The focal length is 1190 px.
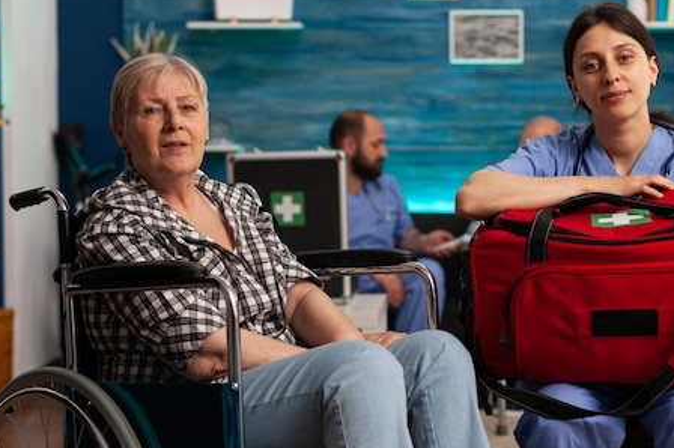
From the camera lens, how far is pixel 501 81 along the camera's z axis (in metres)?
5.42

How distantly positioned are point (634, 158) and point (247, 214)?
75 centimetres

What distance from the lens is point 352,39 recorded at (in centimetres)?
543

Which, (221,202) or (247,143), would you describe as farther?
(247,143)

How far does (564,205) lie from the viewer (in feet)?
6.66

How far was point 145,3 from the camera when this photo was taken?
5.47 m

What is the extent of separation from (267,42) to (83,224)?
340cm

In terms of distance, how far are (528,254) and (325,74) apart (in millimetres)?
3555

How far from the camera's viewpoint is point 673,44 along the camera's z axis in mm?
5355

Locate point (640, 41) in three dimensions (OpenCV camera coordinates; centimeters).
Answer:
(58, -35, 227)

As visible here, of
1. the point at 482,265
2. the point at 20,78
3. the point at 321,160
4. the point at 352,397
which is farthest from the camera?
the point at 20,78

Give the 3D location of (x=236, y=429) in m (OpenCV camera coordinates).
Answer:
(-0.15, 0.31, 1.79)

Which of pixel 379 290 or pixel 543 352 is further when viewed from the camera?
pixel 379 290

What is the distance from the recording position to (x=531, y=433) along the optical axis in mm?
1961

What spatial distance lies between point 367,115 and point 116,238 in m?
2.93

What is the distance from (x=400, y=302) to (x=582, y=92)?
7.16 feet

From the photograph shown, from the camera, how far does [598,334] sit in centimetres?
193

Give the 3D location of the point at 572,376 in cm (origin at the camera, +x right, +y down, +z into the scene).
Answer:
(39, 25, 198)

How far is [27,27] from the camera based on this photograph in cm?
500

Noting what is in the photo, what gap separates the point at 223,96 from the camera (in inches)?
216

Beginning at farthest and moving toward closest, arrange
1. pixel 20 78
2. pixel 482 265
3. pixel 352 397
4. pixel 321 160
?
pixel 20 78 → pixel 321 160 → pixel 482 265 → pixel 352 397

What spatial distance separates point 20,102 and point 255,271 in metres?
2.93

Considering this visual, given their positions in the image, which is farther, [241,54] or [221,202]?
[241,54]
